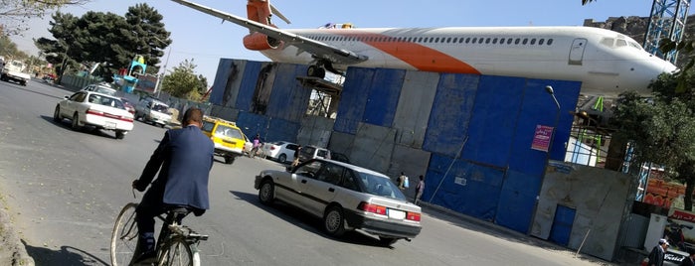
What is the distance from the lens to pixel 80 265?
5.40m

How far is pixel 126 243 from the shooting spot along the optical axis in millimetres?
5309

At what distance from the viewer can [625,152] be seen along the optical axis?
71.2 ft

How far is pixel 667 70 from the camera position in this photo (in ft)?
67.1

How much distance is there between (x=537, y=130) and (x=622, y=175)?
4.62 m

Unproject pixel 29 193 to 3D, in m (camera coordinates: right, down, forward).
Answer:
(-4.81, 0.91, 8.22)

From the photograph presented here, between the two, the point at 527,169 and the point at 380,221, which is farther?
the point at 527,169

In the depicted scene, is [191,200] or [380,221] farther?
[380,221]

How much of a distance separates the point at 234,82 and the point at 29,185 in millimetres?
40278

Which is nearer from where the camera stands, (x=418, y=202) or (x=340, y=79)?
(x=418, y=202)

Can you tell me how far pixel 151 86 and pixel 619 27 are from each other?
64.6 metres

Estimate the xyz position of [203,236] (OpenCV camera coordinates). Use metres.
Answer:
(-1.19, 0.86, 4.48)

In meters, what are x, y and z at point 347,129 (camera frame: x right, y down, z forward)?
(0.00, -0.22, 34.62)

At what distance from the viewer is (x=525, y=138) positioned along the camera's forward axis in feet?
80.6

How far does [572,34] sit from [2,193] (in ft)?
70.8

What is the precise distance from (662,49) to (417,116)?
26.8 metres

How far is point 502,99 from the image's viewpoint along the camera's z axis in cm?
2620

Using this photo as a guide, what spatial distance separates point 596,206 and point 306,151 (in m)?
16.0

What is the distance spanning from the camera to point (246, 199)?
12.0 metres

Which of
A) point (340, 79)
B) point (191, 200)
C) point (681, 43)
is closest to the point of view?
point (681, 43)

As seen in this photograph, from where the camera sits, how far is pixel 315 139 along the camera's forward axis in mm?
37219

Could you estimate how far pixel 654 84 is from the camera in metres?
20.1

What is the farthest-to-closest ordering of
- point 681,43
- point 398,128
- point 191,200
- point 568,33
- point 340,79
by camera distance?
1. point 340,79
2. point 398,128
3. point 568,33
4. point 191,200
5. point 681,43
